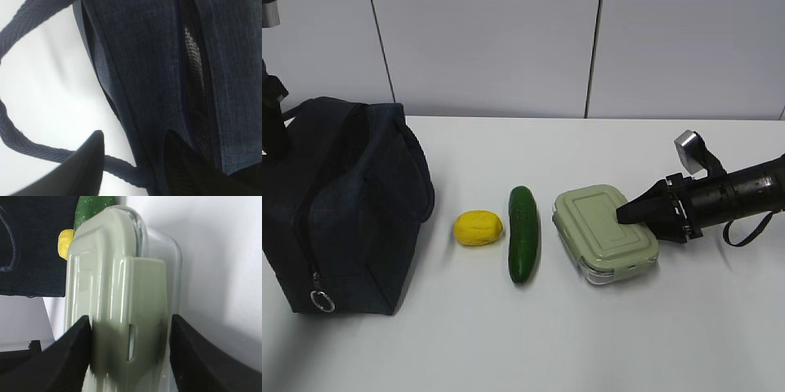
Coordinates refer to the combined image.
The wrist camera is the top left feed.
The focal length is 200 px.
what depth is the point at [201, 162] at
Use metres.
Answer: 0.081 m.
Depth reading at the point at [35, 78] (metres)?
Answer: 0.305 m.
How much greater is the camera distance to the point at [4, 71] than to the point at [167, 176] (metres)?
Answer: 0.191 m.
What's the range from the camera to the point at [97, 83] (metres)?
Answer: 0.316 m.
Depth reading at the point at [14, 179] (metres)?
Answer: 0.329 m.
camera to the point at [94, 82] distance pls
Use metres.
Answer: 0.315 m.
